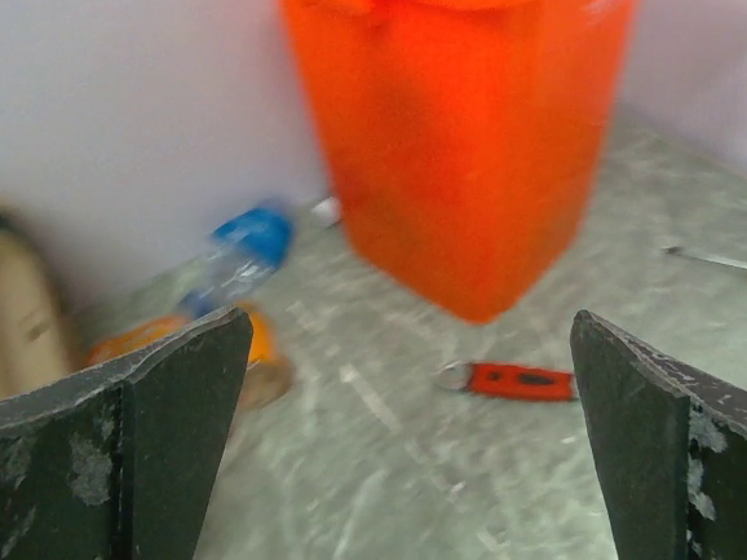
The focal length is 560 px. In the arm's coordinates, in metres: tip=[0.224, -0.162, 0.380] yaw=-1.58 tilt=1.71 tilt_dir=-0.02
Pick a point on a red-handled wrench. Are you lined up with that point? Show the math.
Red-handled wrench: at (518, 382)
Going straight down, the gripper lands: below the image
Error right in the image ≈ 0.071 m
Error up in the image ≈ 0.219 m
Image right, in the arm's axes = (cos(yaw), sin(yaw)) = (cos(-1.58), sin(-1.58)) = (-0.009, -1.000)
Image up, in the arm's axes = (-sin(yaw), cos(yaw)) = (1.000, -0.009)
Move = error right × image right + error up × image up = 0.071 × (-0.009, -1.000) + 0.219 × (1.000, -0.009) = (0.218, -0.073) m
New position = tip + move = (0.224, -0.162) + (0.218, -0.073) = (0.442, -0.235) m
Length of the move = √(0.218² + (-0.073)²) = 0.230 m
Lined up (within 0.02 m)? 0.230 ≥ 0.02, so no
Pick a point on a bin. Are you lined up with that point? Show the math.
Bin: at (452, 133)
Going straight down, the gripper lands: below the image
Error right in the image ≈ 0.014 m
Error up in the image ≈ 0.294 m
Image right, in the arm's axes = (cos(yaw), sin(yaw)) = (cos(-1.58), sin(-1.58)) = (-0.009, -1.000)
Image up, in the arm's axes = (-sin(yaw), cos(yaw)) = (1.000, -0.009)
Move = error right × image right + error up × image up = 0.014 × (-0.009, -1.000) + 0.294 × (1.000, -0.009) = (0.294, -0.017) m
New position = tip + move = (0.224, -0.162) + (0.294, -0.017) = (0.518, -0.179) m
Length of the move = √(0.294² + (-0.017)²) = 0.294 m
Lined up (within 0.02 m)? 0.294 ≥ 0.02, so no
